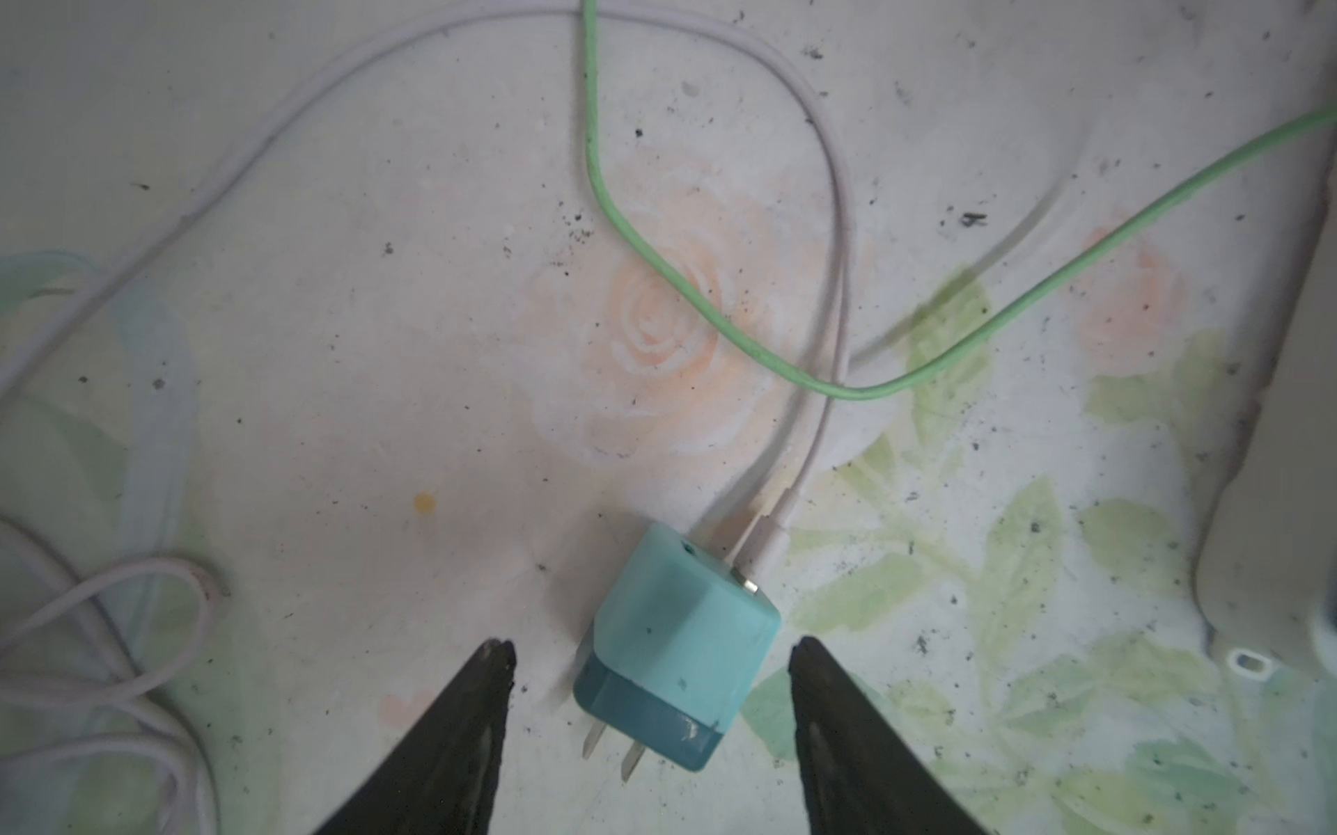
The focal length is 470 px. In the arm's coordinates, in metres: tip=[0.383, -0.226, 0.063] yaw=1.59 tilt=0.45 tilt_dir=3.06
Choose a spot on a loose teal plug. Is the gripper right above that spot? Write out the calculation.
Loose teal plug: at (681, 650)
Where the gripper would land: (643, 617)
Gap right in the image: about 0.010 m
Gap up in the image: about -0.008 m
Image right, in the arm's axes = (cos(yaw), sin(yaw)) = (cos(1.59), sin(1.59)) = (-0.019, 1.000)
Image up, in the arm's axes = (-sin(yaw), cos(yaw)) = (-1.000, -0.019)
Move = gap right * image right + gap up * image up = 0.010 * (-0.019, 1.000) + (-0.008) * (-1.000, -0.019) = (0.008, 0.010) m
Target = tip + move = (0.383, -0.226) + (0.008, 0.010) = (0.391, -0.216) m
Distance to move = sqrt(0.008^2 + 0.010^2) = 0.013 m
Lined up (within 0.02 m)? 0.013 < 0.02, so yes
